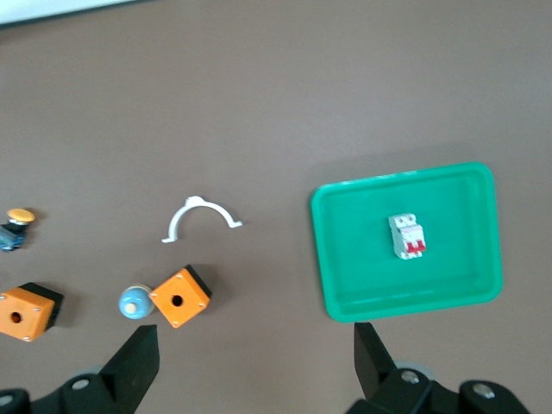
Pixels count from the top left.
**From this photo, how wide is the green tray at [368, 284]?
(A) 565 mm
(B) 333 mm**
B

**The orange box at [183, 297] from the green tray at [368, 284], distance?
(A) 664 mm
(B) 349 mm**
B

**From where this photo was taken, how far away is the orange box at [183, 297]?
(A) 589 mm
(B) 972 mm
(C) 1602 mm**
A

